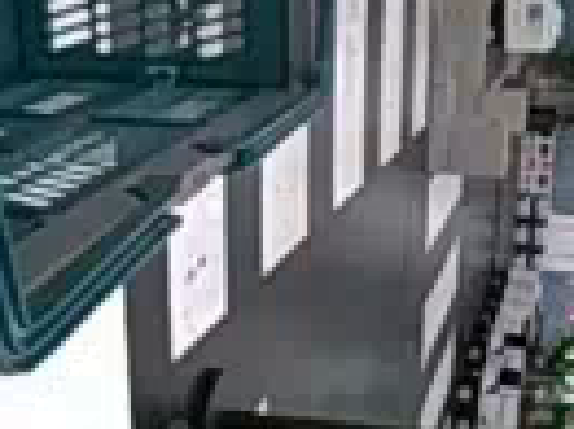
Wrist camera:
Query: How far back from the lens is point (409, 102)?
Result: About 5.80 meters.
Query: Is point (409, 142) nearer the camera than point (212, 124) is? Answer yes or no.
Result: No.
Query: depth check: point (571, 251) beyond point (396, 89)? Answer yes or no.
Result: Yes.
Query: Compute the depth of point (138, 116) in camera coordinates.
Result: About 0.44 meters.
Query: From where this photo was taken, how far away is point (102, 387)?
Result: About 0.64 meters.
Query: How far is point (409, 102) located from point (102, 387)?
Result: About 5.29 meters.
